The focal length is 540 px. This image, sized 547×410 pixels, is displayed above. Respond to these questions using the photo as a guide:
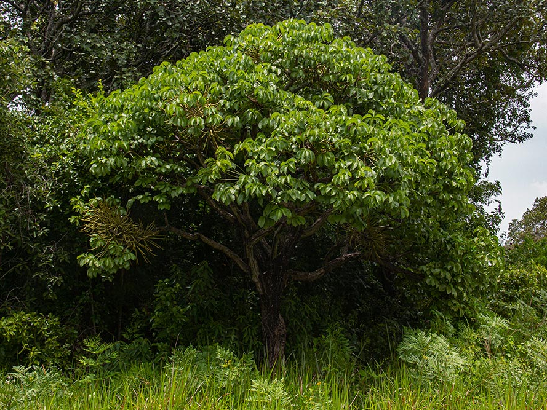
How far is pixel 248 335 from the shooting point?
7.24 m

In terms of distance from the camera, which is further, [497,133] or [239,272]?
[497,133]

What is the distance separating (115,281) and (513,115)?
11.8 meters

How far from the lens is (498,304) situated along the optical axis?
28.9 feet

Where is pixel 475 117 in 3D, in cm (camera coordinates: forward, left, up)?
(1313, -494, 216)

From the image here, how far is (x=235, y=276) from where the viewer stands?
8446 mm

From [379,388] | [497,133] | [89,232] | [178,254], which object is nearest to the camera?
[379,388]

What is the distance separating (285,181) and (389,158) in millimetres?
996

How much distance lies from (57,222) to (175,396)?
3571 mm

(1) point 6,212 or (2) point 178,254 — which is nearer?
(1) point 6,212

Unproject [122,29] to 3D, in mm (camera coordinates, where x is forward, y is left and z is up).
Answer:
(9911, 2796, 3250)

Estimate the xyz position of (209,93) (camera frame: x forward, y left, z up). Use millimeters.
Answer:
(5454, 651, 1132)

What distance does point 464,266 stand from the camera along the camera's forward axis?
679cm

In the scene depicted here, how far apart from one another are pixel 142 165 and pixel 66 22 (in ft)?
18.4

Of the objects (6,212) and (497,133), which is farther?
(497,133)

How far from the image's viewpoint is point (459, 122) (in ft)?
21.5

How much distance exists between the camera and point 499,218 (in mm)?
9930

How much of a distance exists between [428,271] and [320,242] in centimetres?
246

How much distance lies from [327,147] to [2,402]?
12.2 ft

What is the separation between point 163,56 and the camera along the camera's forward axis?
9.78 m

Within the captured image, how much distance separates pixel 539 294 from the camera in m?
9.02

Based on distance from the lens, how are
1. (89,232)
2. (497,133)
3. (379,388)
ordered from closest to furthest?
(379,388) < (89,232) < (497,133)

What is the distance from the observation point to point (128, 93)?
5831 millimetres
